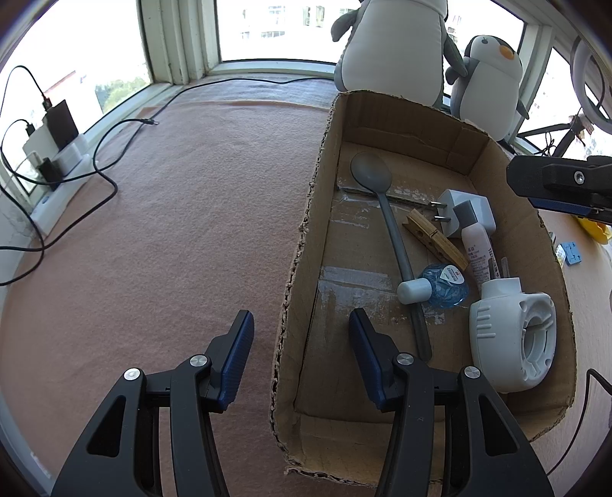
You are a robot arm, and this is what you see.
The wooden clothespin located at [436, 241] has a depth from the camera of 149 millimeters.
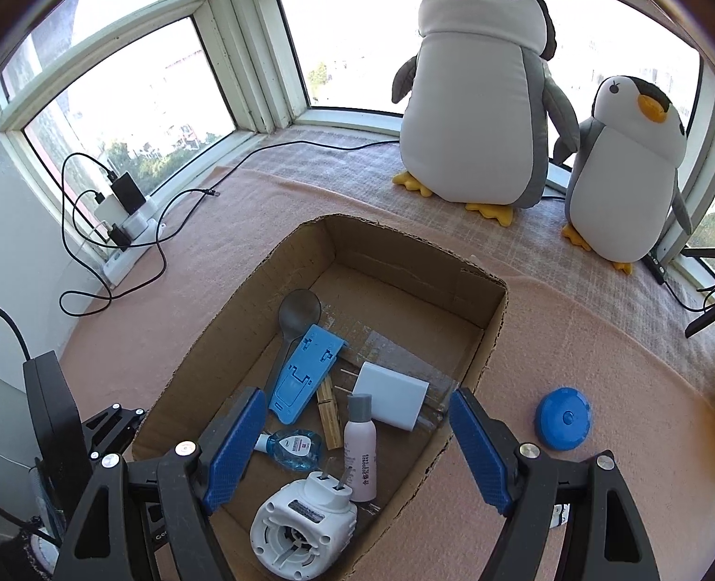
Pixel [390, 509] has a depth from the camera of 134 millimeters.
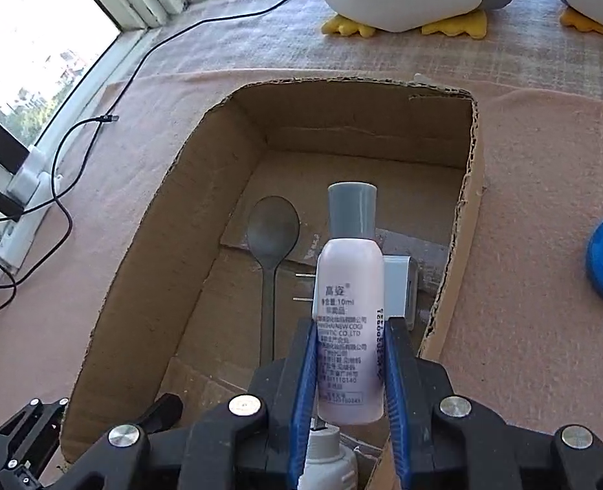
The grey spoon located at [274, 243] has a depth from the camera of 234 millimeters.
